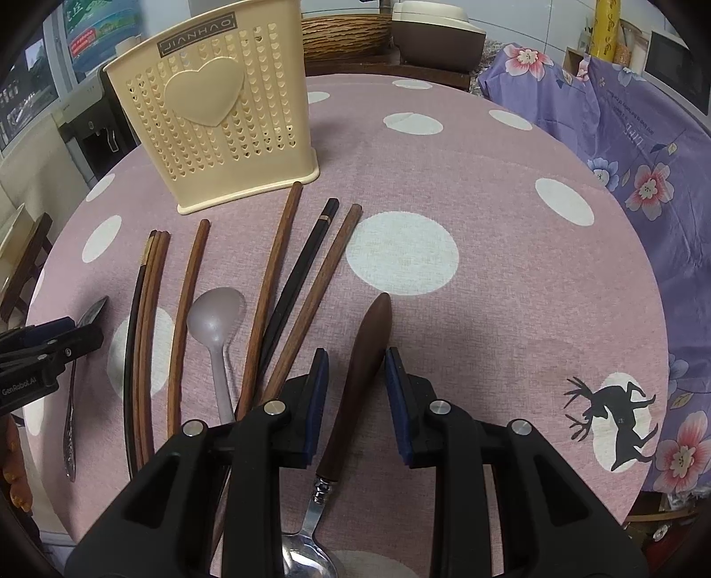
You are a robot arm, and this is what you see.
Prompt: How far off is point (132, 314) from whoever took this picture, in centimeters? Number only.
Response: 14.4

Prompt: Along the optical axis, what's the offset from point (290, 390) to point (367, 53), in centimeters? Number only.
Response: 47.6

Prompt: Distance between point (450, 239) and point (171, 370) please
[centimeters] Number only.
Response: 19.0

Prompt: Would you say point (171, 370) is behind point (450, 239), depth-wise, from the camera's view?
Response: no

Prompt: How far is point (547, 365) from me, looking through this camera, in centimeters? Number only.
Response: 12.1

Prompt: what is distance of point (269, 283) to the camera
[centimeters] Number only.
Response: 15.3

